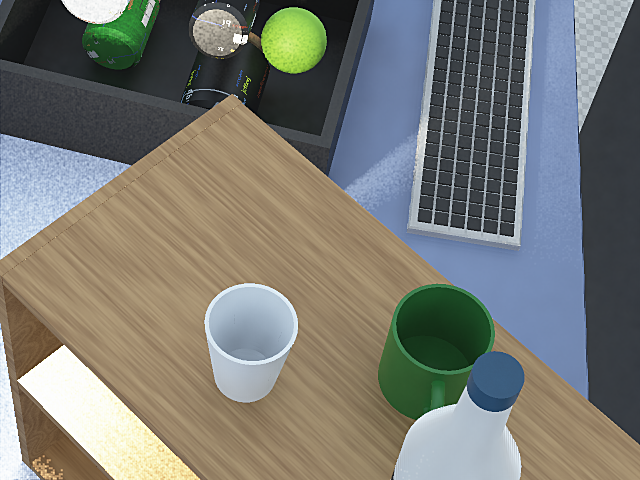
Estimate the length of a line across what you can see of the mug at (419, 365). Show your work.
Real size ~ 10.8 cm
Endpoints: (393, 406), (467, 291)
Size in the image = sqrt((467 - 393)**2 + (406 - 291)**2) = 137 px
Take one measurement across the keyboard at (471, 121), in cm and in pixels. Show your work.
Real size ~ 12.9 cm
Endpoints: (420, 118), (527, 125)
Size in the image = sqrt((527 - 420)**2 + (125 - 118)**2) = 107 px
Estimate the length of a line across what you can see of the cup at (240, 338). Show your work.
Real size ~ 6.5 cm
Endpoints: (205, 322), (285, 359)
Size in the image = sqrt((285 - 205)**2 + (359 - 322)**2) = 88 px
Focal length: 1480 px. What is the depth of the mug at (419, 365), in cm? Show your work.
Depth = focal length * real size / size in the image = 1480 * 10.8 / 137 = 116.7 cm
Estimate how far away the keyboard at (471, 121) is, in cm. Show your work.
Depth = focal length * real size / size in the image = 1480 * 12.9 / 107 = 178.4 cm
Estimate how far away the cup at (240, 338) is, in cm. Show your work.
Depth = focal length * real size / size in the image = 1480 * 6.5 / 88 = 109.3 cm
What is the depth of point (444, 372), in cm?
108.7
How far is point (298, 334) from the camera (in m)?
1.183
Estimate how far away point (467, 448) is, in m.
0.882
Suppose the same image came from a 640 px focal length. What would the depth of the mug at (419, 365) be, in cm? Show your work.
Depth = focal length * real size / size in the image = 640 * 10.8 / 137 = 50.5 cm
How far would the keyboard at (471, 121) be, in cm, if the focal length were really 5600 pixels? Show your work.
Depth = focal length * real size / size in the image = 5600 * 12.9 / 107 = 675.1 cm
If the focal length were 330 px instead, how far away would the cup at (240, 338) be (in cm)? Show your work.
Depth = focal length * real size / size in the image = 330 * 6.5 / 88 = 24.4 cm
